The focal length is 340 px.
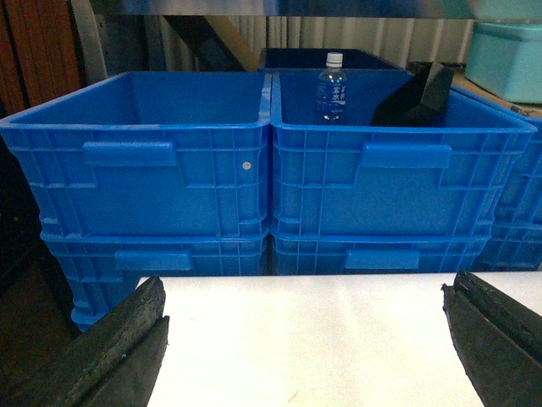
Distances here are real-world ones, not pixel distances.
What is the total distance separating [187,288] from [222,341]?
10.1 centimetres

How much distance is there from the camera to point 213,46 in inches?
44.72

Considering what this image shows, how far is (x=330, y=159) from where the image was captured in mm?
413

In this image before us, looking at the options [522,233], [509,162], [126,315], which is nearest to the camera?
[126,315]

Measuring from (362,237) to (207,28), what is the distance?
95.7 centimetres

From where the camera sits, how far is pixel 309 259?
49.2 cm

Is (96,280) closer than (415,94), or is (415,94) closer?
(96,280)

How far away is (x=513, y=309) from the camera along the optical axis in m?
0.082

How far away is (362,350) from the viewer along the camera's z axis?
377mm

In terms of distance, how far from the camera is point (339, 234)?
0.473 m

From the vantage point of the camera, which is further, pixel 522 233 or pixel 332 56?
pixel 332 56

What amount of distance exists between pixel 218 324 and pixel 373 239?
9.17 inches

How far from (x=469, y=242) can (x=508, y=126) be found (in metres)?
0.160

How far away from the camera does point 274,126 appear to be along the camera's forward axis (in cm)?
39.5

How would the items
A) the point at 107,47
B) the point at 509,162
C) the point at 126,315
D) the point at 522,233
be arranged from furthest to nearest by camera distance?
the point at 107,47 > the point at 522,233 > the point at 509,162 > the point at 126,315

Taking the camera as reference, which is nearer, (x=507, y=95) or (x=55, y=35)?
(x=507, y=95)

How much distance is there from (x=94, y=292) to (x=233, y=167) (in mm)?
306

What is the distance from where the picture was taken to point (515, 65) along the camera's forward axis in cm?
49.9

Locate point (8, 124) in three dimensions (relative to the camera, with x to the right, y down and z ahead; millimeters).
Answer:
(-309, -101, 390)

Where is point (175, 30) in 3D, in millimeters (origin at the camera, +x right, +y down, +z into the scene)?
(-334, -590, 1101)

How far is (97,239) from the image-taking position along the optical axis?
45.6 cm

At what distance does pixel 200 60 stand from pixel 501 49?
0.914 meters

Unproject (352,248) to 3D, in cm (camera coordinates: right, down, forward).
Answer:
(10.3, 5.0, 48.0)
